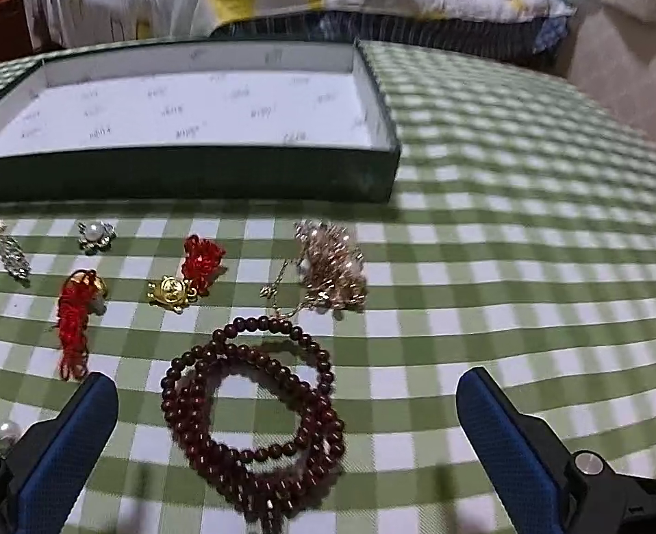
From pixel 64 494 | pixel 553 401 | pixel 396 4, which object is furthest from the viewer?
pixel 396 4

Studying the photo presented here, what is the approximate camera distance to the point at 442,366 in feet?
0.55

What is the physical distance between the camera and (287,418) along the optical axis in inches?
5.73

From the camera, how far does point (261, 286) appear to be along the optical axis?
0.615ft

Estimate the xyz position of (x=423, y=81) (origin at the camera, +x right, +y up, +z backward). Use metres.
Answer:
(0.099, 0.184, -0.386)

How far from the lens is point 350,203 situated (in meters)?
0.23

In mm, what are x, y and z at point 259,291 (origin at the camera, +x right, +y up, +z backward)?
(-30, -11, -185)

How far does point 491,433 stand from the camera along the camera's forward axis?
0.10 metres

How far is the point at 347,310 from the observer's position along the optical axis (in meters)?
0.18

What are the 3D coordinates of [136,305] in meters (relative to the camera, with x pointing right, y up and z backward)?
(-0.085, -0.017, -0.173)

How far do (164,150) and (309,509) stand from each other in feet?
0.59

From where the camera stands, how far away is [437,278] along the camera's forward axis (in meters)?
0.20

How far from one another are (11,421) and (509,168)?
329 millimetres

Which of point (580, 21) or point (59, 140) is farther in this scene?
point (580, 21)

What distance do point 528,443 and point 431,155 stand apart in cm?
23.1

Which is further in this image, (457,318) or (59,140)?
(59,140)

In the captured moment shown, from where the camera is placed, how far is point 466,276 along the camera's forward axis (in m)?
0.20

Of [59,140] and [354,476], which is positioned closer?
[354,476]

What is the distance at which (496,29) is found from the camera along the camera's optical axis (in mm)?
982

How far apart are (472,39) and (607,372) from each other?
104.1cm

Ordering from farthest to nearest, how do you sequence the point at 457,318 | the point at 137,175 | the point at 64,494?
the point at 137,175 > the point at 457,318 > the point at 64,494

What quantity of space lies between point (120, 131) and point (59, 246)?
126 mm

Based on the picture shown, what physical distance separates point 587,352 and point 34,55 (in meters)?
2.44
